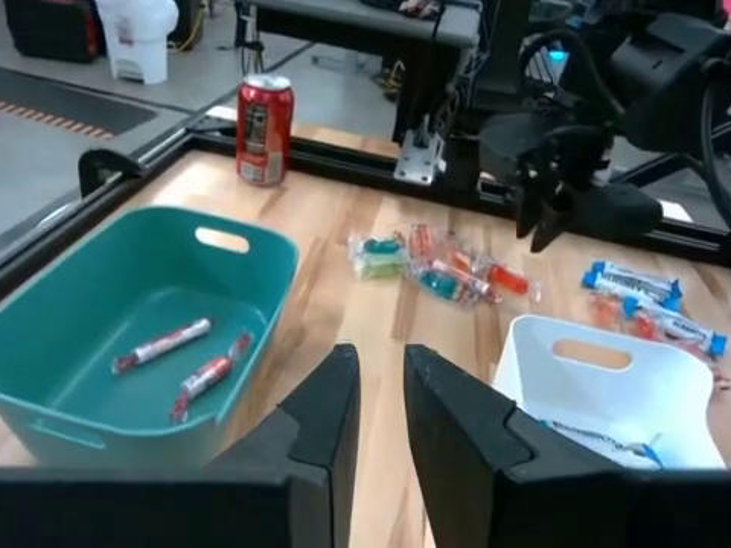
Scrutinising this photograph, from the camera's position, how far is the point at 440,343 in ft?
1.441

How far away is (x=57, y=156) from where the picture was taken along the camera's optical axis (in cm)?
240.3

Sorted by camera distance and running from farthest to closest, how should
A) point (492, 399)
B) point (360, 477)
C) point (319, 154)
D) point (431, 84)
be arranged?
1. point (431, 84)
2. point (319, 154)
3. point (360, 477)
4. point (492, 399)

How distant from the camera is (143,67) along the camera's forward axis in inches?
133.92

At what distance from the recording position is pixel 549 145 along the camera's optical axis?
0.389m

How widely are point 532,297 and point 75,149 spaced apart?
2689mm

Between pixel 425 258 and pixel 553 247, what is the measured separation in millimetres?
188

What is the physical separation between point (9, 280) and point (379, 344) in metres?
0.311

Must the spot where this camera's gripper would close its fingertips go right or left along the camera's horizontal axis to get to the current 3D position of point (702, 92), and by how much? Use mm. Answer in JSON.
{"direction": "right", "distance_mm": 206}

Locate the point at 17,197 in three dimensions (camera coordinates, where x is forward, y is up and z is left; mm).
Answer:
(2057, 337, 1521)

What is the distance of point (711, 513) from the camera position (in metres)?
0.037

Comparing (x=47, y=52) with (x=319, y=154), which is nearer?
(x=319, y=154)

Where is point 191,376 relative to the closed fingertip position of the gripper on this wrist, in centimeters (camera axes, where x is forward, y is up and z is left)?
(23.1, -5.3, 12.7)

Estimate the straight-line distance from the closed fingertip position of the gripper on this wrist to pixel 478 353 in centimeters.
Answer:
34.4

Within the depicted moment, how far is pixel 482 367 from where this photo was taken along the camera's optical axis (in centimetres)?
42.2

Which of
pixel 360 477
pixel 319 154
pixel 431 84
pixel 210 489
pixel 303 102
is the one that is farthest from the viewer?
pixel 303 102

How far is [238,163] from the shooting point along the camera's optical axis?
0.613 m

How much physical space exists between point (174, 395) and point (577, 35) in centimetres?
39.6

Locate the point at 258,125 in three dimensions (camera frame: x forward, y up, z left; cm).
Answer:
(57.4, 17.4, 12.7)

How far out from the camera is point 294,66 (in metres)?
4.110

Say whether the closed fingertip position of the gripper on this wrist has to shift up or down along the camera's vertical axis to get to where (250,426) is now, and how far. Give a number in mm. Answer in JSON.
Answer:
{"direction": "down", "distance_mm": 85}

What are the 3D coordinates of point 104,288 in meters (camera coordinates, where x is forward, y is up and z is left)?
(0.360, -0.011, 0.197)

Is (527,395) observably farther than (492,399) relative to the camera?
Yes

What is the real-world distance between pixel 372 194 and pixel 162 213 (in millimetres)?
318

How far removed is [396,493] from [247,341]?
0.526 ft

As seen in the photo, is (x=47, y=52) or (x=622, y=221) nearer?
(x=622, y=221)

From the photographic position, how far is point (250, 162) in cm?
60.1
